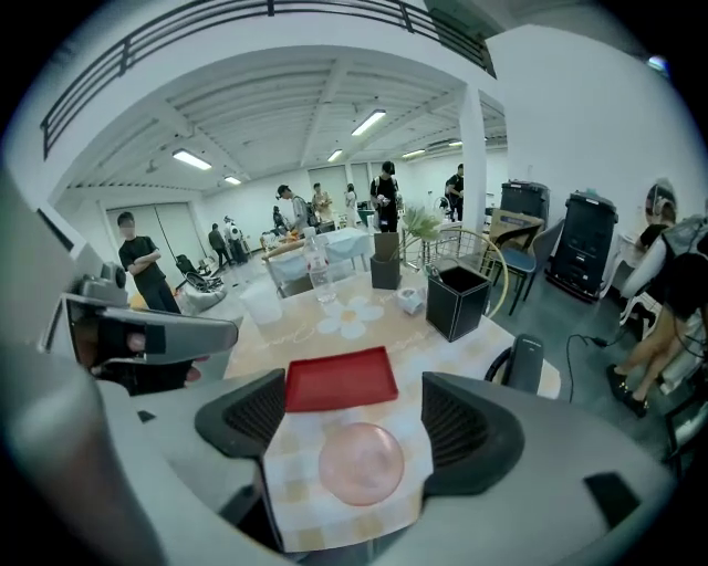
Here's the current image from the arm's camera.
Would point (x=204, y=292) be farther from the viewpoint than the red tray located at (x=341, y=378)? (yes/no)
Yes
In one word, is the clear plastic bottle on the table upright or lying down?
Upright
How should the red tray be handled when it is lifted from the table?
It should be gripped firmly by its raised rim and kept level.
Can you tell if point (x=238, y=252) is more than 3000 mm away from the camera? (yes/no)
Yes
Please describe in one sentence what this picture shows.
A gripper is positioned over a table holding a red tray, a round pinkish translucent object and various containers, in a large white room where several people are standing in the background.
